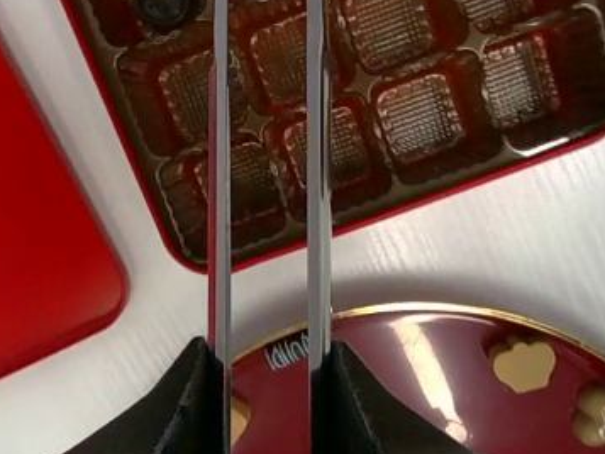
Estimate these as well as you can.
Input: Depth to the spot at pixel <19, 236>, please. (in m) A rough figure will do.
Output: Approx. 0.31 metres.
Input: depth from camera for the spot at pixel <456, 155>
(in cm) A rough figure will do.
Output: Approx. 29 centimetres.
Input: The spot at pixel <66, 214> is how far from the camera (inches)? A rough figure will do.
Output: Approx. 12 inches.
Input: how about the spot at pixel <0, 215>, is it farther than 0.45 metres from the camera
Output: No.
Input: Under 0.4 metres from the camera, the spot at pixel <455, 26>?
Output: Yes.
